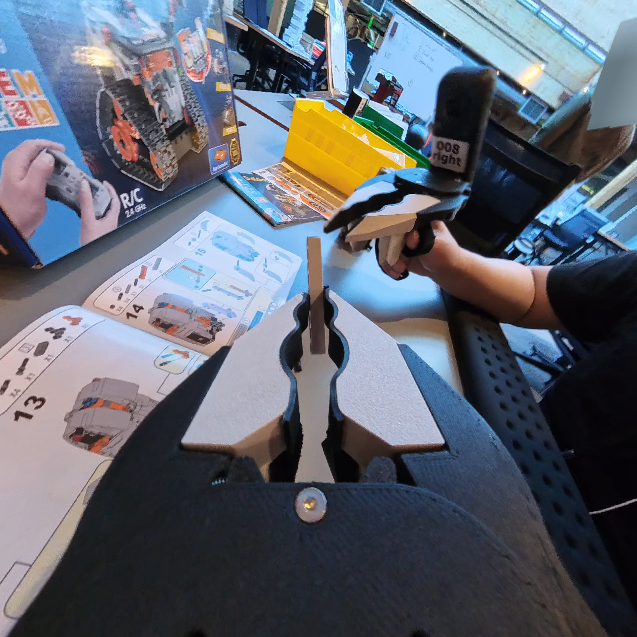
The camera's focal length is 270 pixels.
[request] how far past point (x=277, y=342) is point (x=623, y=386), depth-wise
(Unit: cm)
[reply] My estimate is 17.8cm.
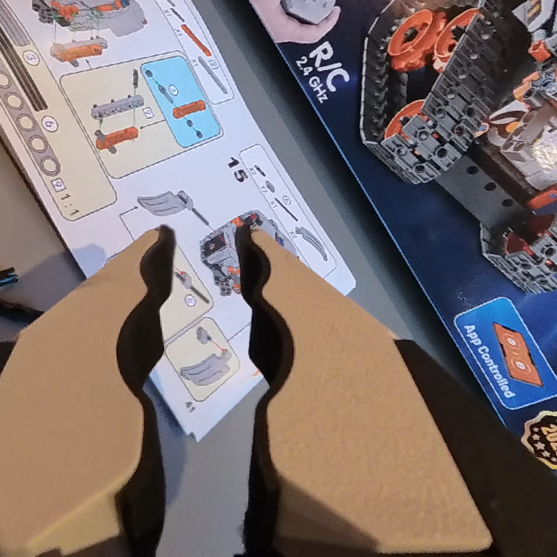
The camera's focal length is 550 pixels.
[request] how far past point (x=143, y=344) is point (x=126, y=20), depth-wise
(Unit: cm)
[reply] My estimate is 12.5cm.
